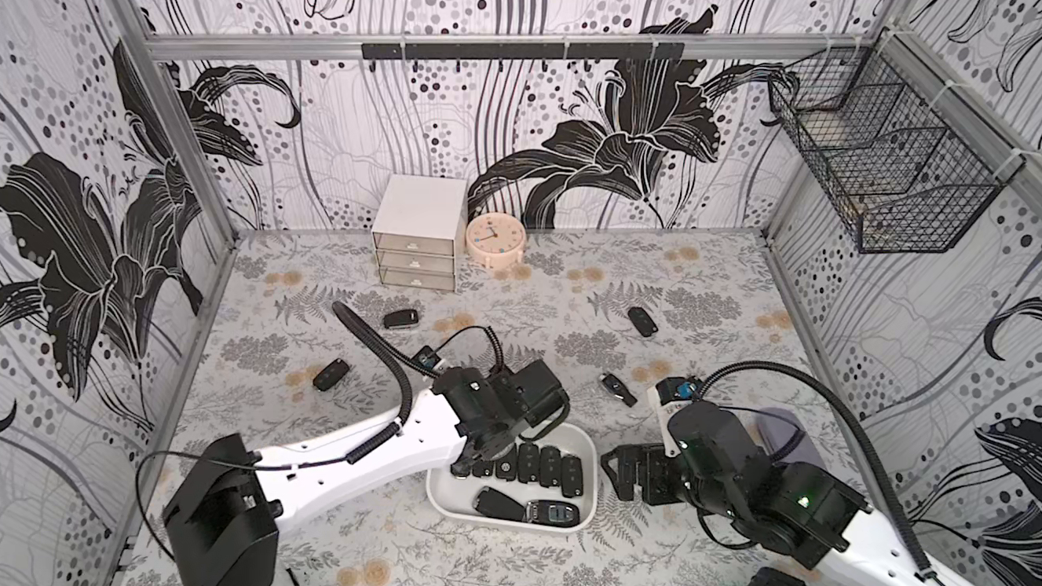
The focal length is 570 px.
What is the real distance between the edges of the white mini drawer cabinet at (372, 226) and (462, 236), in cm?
16.8
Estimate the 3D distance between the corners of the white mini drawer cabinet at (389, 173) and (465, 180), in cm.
15.2
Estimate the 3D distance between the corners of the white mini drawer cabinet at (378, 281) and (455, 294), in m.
0.159
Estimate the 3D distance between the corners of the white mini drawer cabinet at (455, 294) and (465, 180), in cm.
22.6
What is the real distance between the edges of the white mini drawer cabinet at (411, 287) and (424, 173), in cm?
23.0
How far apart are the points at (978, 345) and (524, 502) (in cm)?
65.8
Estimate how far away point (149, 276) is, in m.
0.988
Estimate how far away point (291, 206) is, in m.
1.213
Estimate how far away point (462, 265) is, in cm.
117.9
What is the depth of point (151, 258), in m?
0.997
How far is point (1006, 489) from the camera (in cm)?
72.8
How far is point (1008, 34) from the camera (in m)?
0.729
